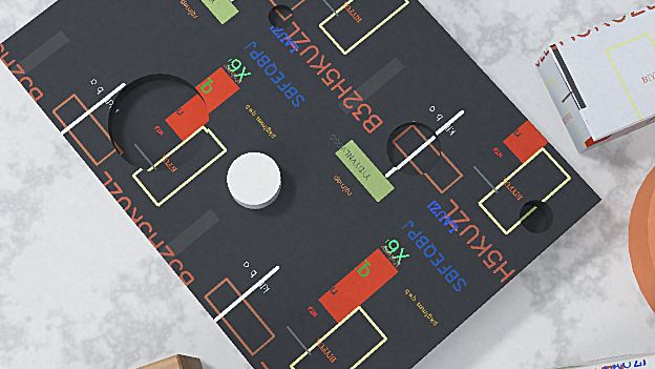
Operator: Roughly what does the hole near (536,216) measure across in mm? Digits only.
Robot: 13
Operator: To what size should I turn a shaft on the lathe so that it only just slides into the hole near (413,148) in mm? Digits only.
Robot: 22
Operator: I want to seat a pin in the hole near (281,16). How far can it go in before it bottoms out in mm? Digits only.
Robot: 5
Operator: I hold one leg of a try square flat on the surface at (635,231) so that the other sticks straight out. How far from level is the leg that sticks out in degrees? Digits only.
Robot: 0
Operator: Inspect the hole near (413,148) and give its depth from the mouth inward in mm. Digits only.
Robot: 5
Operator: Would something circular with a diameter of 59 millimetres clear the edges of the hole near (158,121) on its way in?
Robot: no
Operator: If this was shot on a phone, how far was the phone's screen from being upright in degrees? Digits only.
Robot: 79
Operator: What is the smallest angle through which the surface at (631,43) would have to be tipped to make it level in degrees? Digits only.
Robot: 0
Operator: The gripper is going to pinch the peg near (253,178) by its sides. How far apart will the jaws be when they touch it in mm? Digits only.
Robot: 20
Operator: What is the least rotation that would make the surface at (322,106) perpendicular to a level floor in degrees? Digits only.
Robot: 90
